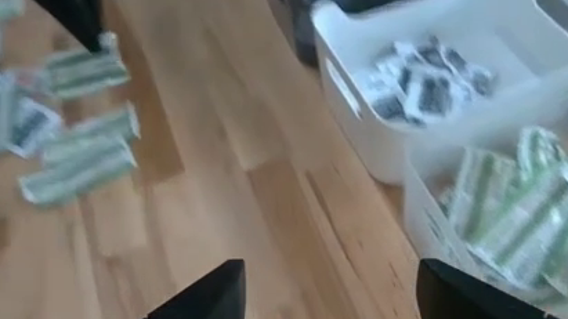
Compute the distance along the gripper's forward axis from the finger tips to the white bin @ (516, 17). The approach depth from the fingertips to the white bin @ (516, 17) is about 32.2 cm.
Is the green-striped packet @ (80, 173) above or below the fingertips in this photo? The green-striped packet @ (80, 173) appears above the fingertips in the photo.
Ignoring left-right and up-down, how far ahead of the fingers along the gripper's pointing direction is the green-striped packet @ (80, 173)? Ignoring sideways offset, the green-striped packet @ (80, 173) is ahead of the fingertips along the tool axis by 25.8 cm.
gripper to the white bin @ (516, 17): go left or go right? Horizontally, the white bin @ (516, 17) is offset from the gripper to the right.
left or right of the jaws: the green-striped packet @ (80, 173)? The side of the gripper that the green-striped packet @ (80, 173) is on is the left.
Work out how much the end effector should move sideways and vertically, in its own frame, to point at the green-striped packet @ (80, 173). Aligning the claw with the green-striped packet @ (80, 173) in the gripper frame takes 19.0 cm left and 5.6 cm down.
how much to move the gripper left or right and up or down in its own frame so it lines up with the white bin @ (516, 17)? The alignment correction needed for the white bin @ (516, 17) in the gripper frame is 18.1 cm right and 6.7 cm up.
